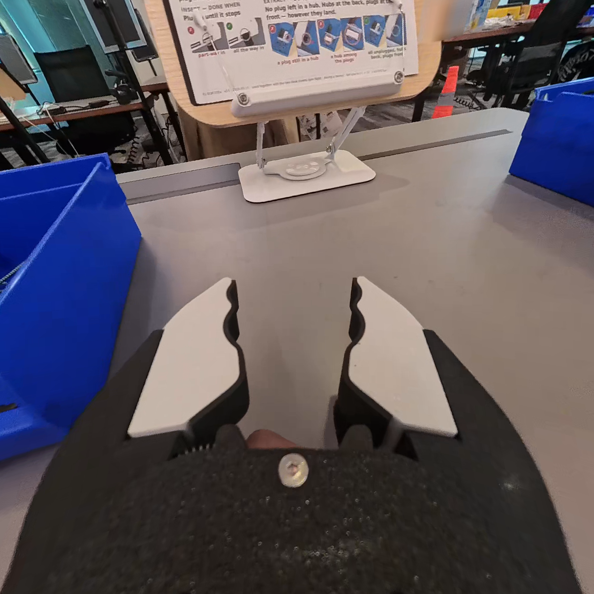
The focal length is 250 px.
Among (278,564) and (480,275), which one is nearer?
(278,564)

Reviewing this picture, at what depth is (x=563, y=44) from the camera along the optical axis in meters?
2.004

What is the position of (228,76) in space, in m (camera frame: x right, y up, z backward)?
(-0.078, 0.250, -0.283)

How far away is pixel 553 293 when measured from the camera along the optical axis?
0.731ft

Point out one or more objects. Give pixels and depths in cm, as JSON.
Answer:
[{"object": "bare grey table", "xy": [418, 257], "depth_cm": 27.3}, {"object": "white stand", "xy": [305, 176], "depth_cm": 42.9}, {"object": "blue bin", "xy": [58, 282], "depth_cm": 16.4}]

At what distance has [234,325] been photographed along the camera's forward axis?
10.5cm

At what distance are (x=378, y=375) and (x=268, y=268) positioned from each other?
0.225 metres

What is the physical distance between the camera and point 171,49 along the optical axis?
0.880 feet

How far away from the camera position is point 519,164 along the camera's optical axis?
36.6cm

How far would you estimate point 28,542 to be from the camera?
4.3 centimetres

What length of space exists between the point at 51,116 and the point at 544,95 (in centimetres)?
249.4

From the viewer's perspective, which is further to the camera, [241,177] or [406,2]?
[241,177]

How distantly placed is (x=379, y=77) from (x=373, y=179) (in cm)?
14.0

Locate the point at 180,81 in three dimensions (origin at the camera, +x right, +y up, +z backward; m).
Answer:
(-0.130, 0.239, -0.277)

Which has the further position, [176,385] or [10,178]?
[10,178]

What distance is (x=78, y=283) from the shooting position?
185 millimetres

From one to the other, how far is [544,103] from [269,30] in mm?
347

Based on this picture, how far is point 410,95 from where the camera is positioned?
32.9 centimetres
